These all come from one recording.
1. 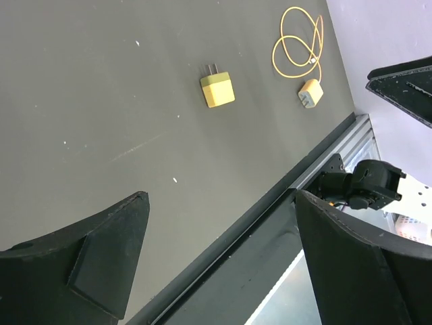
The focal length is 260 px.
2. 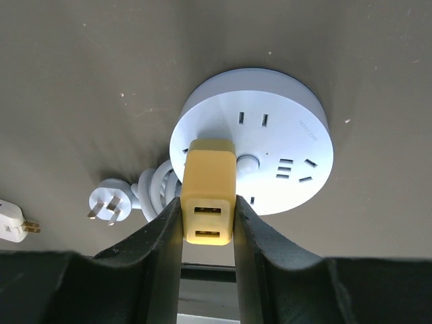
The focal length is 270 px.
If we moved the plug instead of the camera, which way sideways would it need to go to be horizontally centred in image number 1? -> Left
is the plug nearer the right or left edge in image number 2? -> Left
